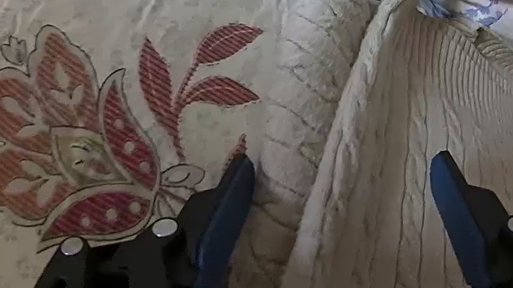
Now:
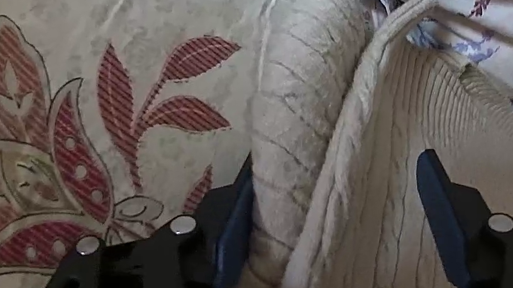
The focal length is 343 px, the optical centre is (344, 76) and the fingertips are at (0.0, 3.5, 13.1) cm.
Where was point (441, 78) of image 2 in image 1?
[455, 44]
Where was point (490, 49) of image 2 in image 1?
[498, 12]
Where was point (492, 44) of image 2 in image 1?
[500, 6]
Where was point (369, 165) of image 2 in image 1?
[385, 120]
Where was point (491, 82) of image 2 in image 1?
[505, 44]
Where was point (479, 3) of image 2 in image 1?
out of view
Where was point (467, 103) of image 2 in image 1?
[484, 66]
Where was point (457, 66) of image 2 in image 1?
[469, 32]
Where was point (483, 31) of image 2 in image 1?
out of view
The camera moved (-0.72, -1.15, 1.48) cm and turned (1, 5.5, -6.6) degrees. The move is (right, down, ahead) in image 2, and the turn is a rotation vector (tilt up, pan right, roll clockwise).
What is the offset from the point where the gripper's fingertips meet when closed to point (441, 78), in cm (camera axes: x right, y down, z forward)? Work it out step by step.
Match in image 1: (455, 44)
Lens distortion: too large to triangulate
Depth by eye ≈ 21.9 cm
Right of the camera = (x - centre x) · depth / focal length = (441 - 344) · 21.9 / 343 = 6.2 cm
Down from the camera = (y - centre y) · depth / focal length = (78 - 76) · 21.9 / 343 = 0.1 cm
Offset = (right, down, depth) - fingertips = (6.2, 0.1, 21.9) - (0.0, 3.5, 13.1) = (6.2, -3.4, 8.8) cm
If I closed now, would that point be between the fingertips? no
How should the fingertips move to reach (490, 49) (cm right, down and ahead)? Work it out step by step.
Match in image 1: (498, 12)
Lens distortion: too large to triangulate
Depth by eye ≈ 21.4 cm
Right of the camera ≈ 9.7 cm
Down from the camera ≈ -1.8 cm
Offset = (right, down, depth) - fingertips = (9.7, -1.8, 21.4) - (0.0, 3.5, 13.1) = (9.7, -5.3, 8.3) cm
If I closed now, would that point be between the fingertips? no
